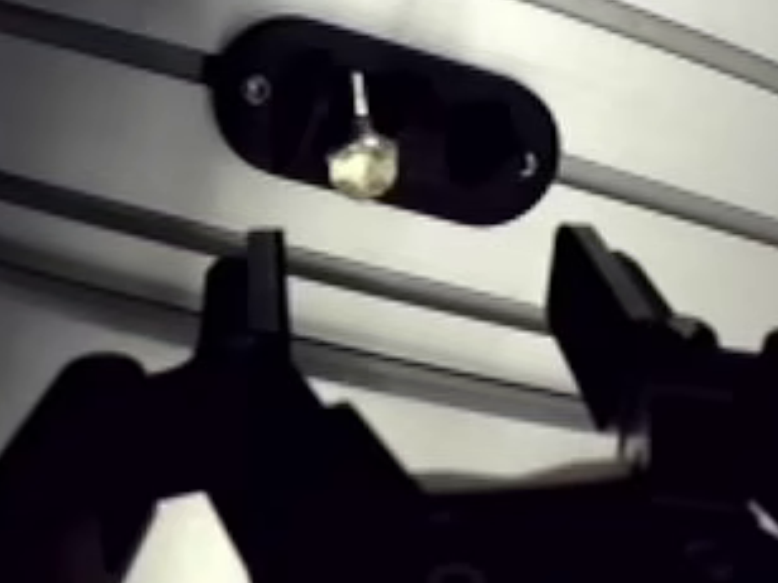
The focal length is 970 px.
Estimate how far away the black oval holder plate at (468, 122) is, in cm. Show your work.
Real size: about 10.7 cm
Opposite edges: (205, 73), (555, 170)
Size in pixels = sqrt((555 - 205)^2 + (170 - 73)^2) = 363 px
Depth = focal length * real size / size in pixels = 970 * 10.7 / 363 = 28.6 cm
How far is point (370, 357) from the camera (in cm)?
30.6
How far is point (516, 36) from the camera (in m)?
0.278
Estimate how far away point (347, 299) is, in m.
0.300
